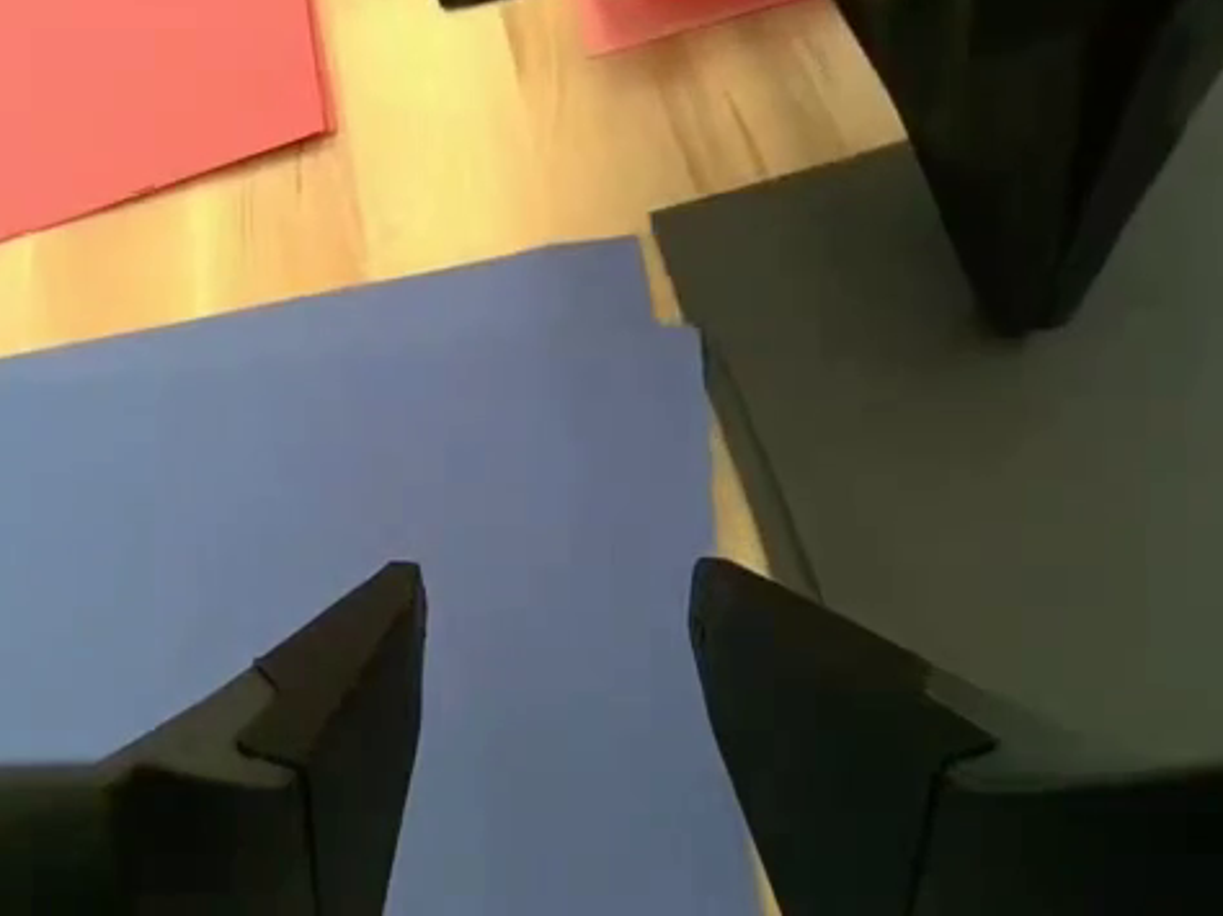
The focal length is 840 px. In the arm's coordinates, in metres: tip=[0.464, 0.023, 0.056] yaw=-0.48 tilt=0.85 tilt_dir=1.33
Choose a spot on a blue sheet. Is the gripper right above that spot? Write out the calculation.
Blue sheet: at (176, 581)
Spot straight below the gripper: (615, 676)
Gap right in the picture ~ -0.088 m
Gap up in the picture ~ 0.023 m
Picture right, in the arm's axes = (cos(yaw), sin(yaw)) = (cos(-0.48), sin(-0.48)) = (0.887, -0.462)
Picture up, in the arm's axes = (-sin(yaw), cos(yaw)) = (0.462, 0.887)
Move = gap right * picture right + gap up * picture up = -0.088 * (0.887, -0.462) + 0.023 * (0.462, 0.887) = (-0.067, 0.061) m
Goal = tip + move = (0.464, 0.023) + (-0.067, 0.061) = (0.397, 0.084) m
Length of the move = sqrt((-0.067)**2 + 0.061**2) = 0.091 m
Lined up (within 0.02 m)? 0.091 >= 0.02, so no
